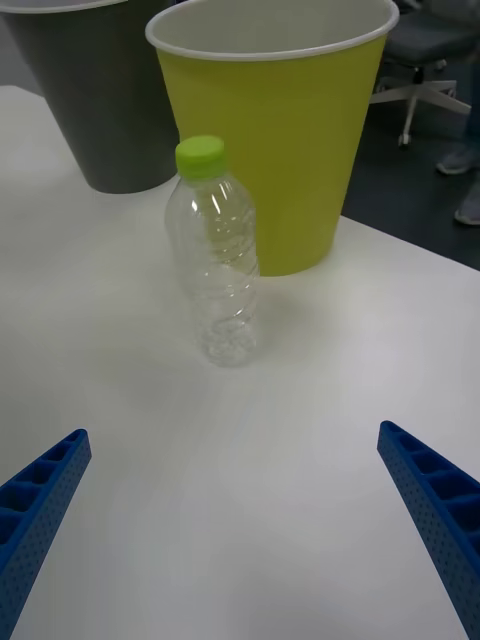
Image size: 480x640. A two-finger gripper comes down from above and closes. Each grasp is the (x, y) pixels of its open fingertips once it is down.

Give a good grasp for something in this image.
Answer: [[145, 191], [264, 200]]

